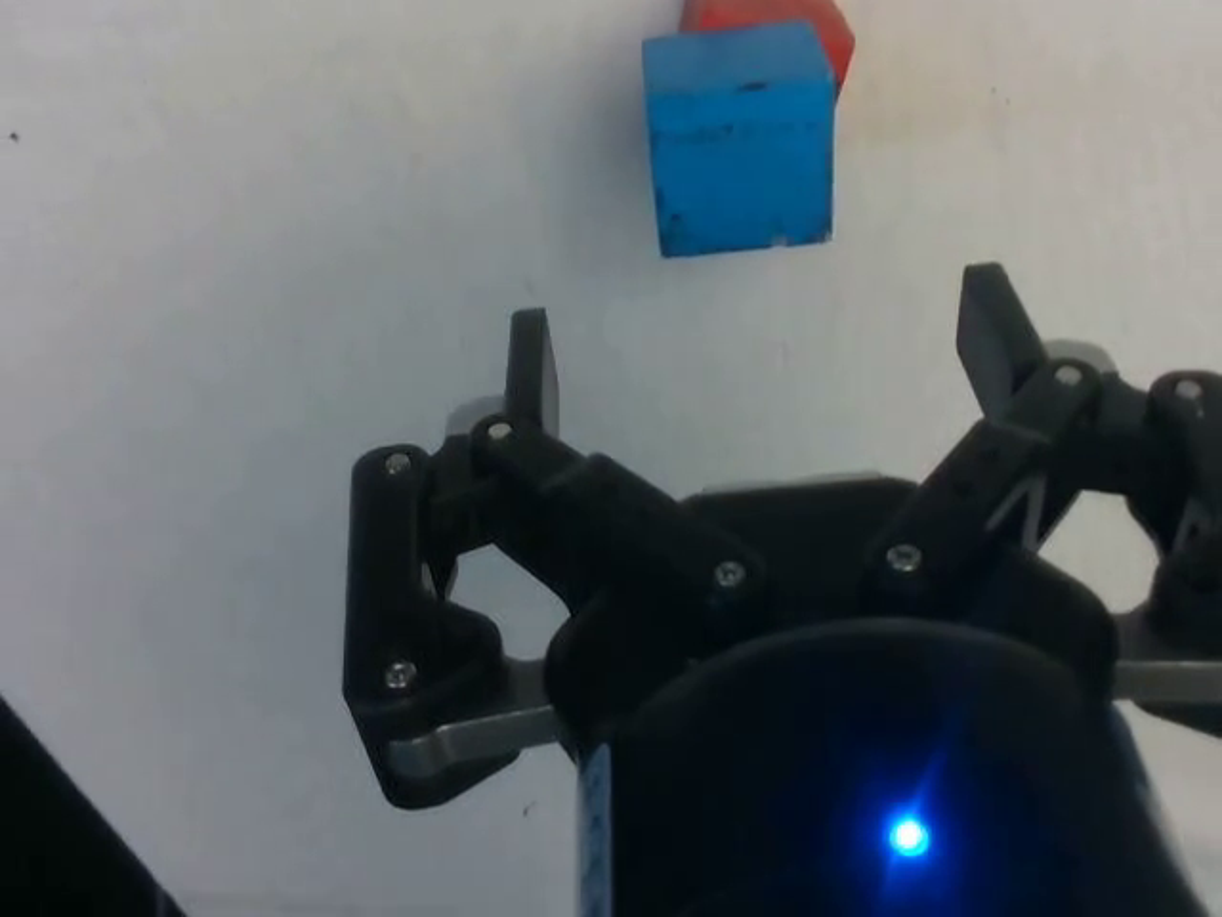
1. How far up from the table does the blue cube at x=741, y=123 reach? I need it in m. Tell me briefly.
It's 0.103 m tall.
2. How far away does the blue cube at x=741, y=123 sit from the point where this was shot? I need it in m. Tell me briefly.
Maybe 0.304 m.
